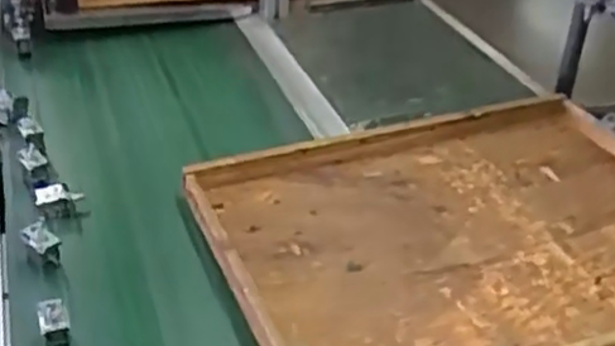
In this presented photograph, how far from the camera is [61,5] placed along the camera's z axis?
117.6 cm

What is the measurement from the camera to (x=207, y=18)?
4.193 feet

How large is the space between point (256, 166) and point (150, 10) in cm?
47.3

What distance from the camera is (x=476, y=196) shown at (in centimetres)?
87.0

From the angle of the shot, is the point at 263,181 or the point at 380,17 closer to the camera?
the point at 263,181

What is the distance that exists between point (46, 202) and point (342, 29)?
57.1cm

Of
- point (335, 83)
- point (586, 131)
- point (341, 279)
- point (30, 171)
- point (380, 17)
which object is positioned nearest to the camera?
point (341, 279)

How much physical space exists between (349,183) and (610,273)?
0.28 m

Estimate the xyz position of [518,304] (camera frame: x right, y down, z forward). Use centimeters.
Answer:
(18.7, 11.9, 72.9)

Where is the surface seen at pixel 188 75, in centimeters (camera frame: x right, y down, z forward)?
(-17.0, -13.8, 113.5)

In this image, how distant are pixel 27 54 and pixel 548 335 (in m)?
0.81

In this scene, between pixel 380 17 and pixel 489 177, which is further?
pixel 380 17

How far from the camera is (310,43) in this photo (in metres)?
1.19

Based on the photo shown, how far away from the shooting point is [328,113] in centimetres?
109.3

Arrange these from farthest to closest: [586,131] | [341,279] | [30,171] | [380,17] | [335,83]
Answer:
[380,17] → [335,83] → [586,131] → [30,171] → [341,279]

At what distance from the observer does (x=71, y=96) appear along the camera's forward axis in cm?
108.8

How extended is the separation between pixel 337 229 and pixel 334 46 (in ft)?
1.47

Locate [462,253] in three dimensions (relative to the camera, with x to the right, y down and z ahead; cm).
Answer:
(15.0, 7.9, 79.5)

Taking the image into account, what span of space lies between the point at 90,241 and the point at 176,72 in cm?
34.4

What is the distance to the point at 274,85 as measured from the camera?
3.600 ft

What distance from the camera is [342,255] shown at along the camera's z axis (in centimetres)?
79.1

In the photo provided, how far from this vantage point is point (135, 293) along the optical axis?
876 millimetres
